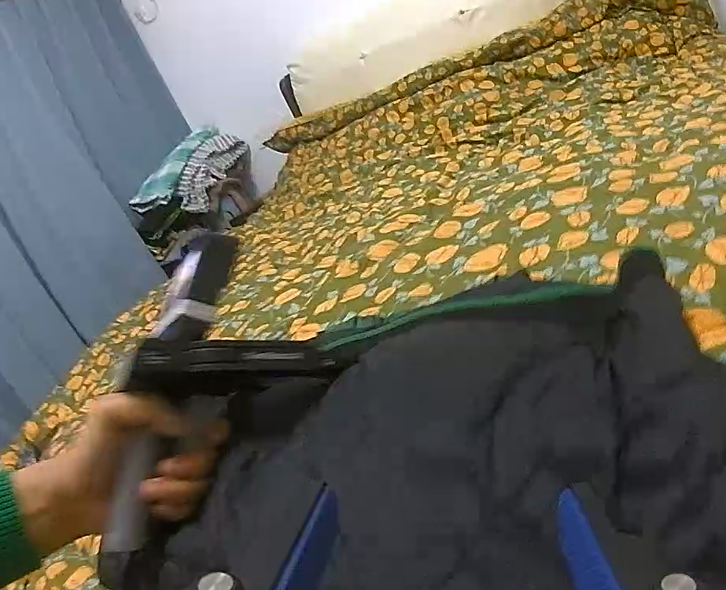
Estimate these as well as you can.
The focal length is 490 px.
**Question:** Depth difference? the spot at pixel <319, 7> vs. the spot at pixel <208, 352>. Reply in plain English.
**Answer:** The spot at pixel <319, 7> is 155.5 cm farther back.

**Question:** Measure how much further back the spot at pixel <676, 7> is relative to the spot at pixel <510, 182>. Reply in plain English.
**Answer:** 33.2 cm more distance.

**Question:** For this image, determine the depth of the spot at pixel <195, 55>. Reply in plain English.
**Answer:** It's 228.5 cm away.

**Question:** please estimate depth for the spot at pixel <637, 82>
Reply in plain English.
**Answer:** The camera is 93.1 cm from the spot at pixel <637, 82>.

